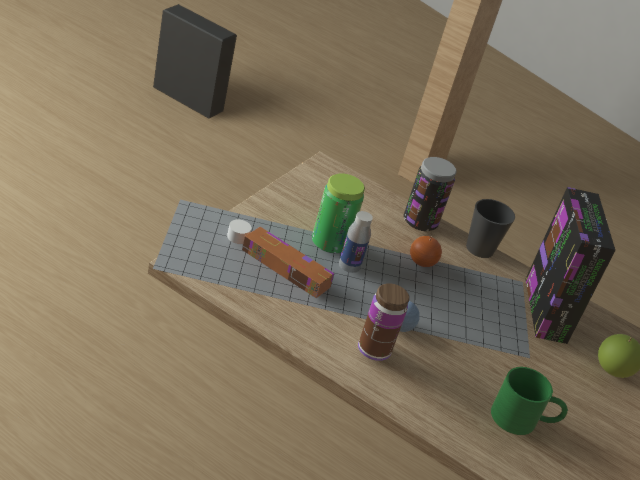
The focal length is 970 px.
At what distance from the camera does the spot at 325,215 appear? Approximately 6.0 feet.
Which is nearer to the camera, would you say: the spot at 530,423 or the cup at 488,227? The closer one is the spot at 530,423.
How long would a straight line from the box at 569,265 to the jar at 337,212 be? It comes to 1.4 feet.
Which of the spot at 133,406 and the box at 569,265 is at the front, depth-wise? Pretty sure it's the box at 569,265.
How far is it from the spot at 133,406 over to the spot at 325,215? My estimate is 2.6 feet.
